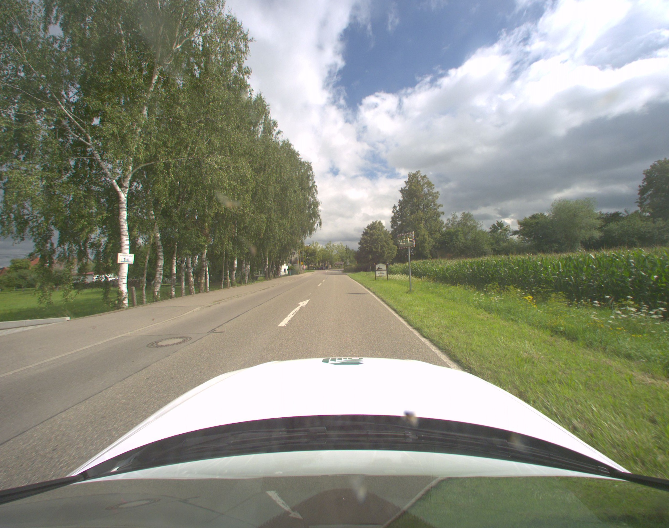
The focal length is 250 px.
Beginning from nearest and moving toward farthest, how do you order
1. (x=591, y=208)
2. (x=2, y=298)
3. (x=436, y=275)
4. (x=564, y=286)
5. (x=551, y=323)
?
(x=551, y=323), (x=564, y=286), (x=436, y=275), (x=2, y=298), (x=591, y=208)

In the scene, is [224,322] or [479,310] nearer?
[224,322]

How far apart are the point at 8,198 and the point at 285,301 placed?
1056 cm

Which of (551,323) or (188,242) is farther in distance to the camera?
(188,242)

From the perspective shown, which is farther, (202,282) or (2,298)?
(2,298)

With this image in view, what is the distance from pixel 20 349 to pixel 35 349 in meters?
0.29

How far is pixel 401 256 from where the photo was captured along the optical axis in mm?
61502

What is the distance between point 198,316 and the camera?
7.91 meters

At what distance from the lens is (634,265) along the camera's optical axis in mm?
7939

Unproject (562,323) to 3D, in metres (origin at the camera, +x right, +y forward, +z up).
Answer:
(4.73, 5.29, -1.28)

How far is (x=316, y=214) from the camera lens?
1335 inches

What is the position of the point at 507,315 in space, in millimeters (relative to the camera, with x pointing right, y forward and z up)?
(4713, 6992, -1464)

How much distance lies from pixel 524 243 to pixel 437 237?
16693mm

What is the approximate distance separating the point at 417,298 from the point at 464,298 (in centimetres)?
188

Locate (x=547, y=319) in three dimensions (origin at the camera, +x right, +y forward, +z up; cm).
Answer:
(500, 601, -134)

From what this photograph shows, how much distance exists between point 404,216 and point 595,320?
55.5 meters

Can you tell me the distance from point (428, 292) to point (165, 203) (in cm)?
1390

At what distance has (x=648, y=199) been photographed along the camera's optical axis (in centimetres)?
5340

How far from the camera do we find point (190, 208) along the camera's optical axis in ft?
39.5

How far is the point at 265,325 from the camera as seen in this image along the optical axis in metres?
6.45

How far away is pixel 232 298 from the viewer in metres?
12.2

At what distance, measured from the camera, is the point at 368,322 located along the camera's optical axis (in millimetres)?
6355

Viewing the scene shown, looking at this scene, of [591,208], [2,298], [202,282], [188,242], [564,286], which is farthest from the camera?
[591,208]
